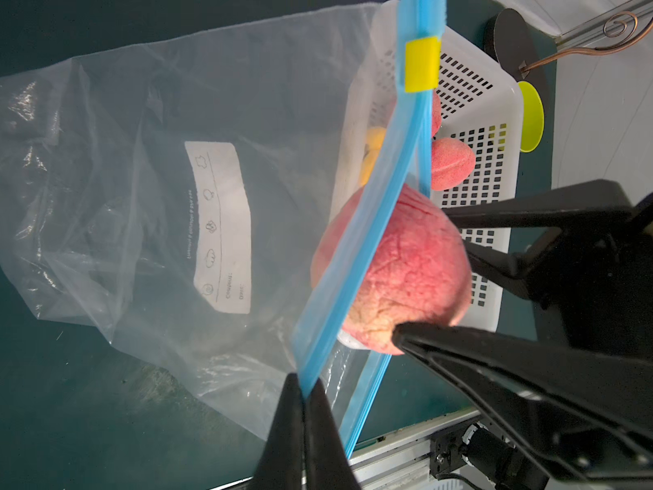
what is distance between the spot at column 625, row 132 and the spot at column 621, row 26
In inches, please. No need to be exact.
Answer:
8
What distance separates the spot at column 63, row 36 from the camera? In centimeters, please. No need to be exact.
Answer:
23
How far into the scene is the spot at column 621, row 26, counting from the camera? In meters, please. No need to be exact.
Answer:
0.58
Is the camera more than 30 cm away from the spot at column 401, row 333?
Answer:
no
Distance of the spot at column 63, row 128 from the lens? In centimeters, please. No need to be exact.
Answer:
23
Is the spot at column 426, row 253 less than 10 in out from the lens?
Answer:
yes
